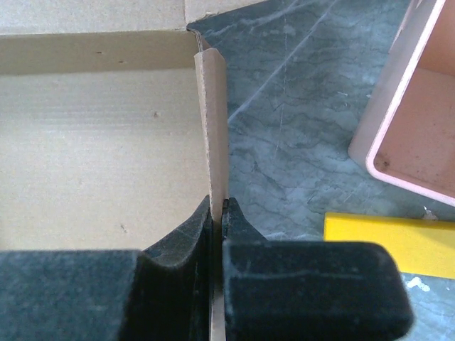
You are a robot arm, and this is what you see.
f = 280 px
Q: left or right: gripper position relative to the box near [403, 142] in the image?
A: left
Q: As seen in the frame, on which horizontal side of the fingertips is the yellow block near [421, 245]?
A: right
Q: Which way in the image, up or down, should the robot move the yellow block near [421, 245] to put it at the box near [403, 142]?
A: up
